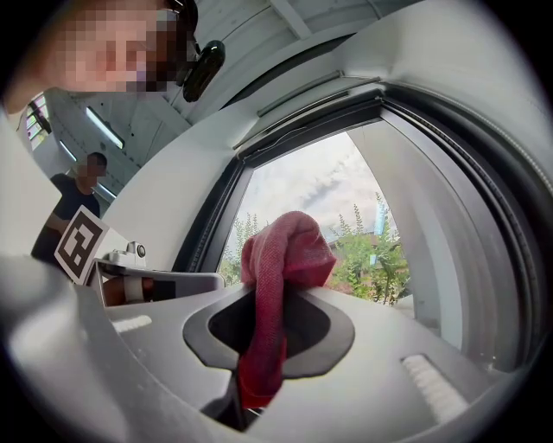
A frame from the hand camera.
1. Guess how far the surface at column 269, row 246 is from the lens. In cm, please.
Depth: 8.6 cm.
2. Is it the case that the cloth at pixel column 278, row 260 is closer to the camera than the surface at column 216, row 225?
yes
3. which is deeper the surface at column 186, row 285 or the surface at column 286, row 149
I think the surface at column 286, row 149.
4. Say the depth of the surface at column 224, row 126. In cm, please.
About 59.1 cm.
5. Work out how far the surface at column 228, row 209 is from the camera's viewpoint. In cm, please.
Approximately 48.1 cm.
6. Not the pixel distance, the real one: how far is the surface at column 216, row 225 from the cloth at pixel column 278, row 260 (cm)?
I get 39.5 cm.
7. If you stretched a string from the surface at column 186, row 285 straight to the surface at column 286, row 149, how long would it be (cm)?
Approximately 61.3 cm.
